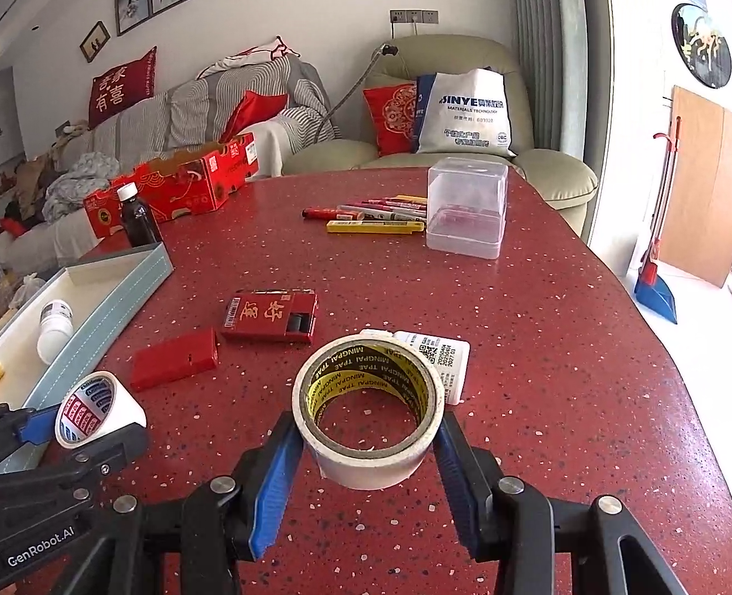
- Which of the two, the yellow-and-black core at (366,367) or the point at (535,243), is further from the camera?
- The point at (535,243) is the more distant one.
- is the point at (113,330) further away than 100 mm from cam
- yes
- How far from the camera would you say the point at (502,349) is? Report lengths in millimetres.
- Its depth is about 200 mm.
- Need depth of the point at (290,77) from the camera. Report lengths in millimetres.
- Its depth is about 1431 mm.
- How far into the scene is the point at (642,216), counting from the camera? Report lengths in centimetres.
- I'd say 109.9 cm.
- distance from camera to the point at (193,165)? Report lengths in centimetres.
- Maybe 44.5 cm.
